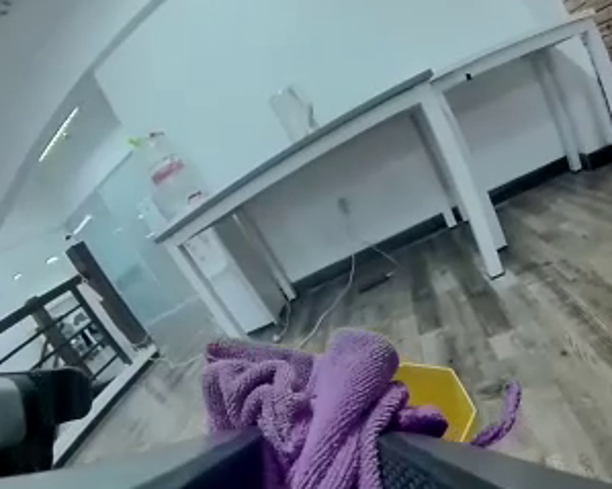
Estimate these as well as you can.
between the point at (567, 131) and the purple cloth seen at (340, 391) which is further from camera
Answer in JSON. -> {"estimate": "point at (567, 131)"}
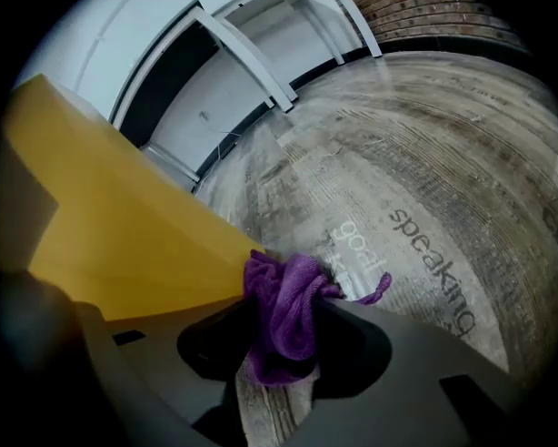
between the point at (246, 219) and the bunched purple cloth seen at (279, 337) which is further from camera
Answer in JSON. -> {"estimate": "point at (246, 219)"}
